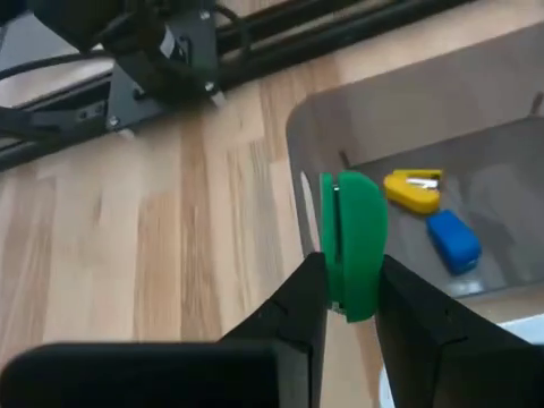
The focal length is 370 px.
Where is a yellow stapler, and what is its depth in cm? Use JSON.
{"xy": [413, 189], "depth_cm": 25.0}
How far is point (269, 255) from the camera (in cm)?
28.5
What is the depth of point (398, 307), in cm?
7.6
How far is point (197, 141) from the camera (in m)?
0.358
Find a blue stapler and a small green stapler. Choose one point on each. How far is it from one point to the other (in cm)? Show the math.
Blue stapler: pixel (452, 240), depth ≈ 22.4 cm
Small green stapler: pixel (351, 240), depth ≈ 9.1 cm
Offset in the image plane ≈ 7.5 cm
Depth offset = 22.4 - 9.1 = 13.3 cm
Straight-line distance = √(offset in the image plane² + depth offset²) = √(7.5² + 13.3²) = 15.3 cm
